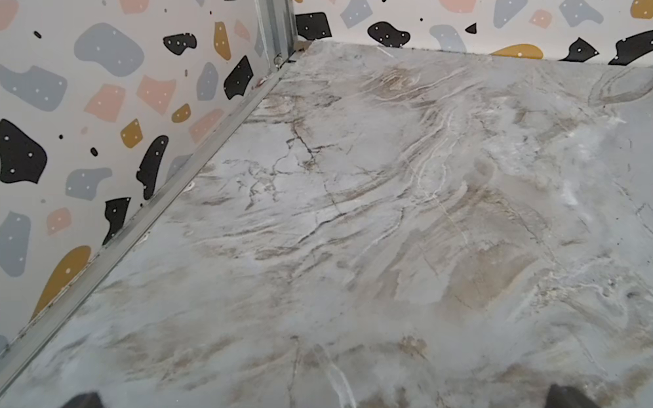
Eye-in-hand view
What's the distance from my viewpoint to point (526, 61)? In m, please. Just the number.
0.422
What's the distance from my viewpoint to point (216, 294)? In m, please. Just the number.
0.261
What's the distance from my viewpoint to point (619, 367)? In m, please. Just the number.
0.210
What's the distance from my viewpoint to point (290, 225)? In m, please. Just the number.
0.295
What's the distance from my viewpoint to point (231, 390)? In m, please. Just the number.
0.221
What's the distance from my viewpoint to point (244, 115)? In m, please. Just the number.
0.410
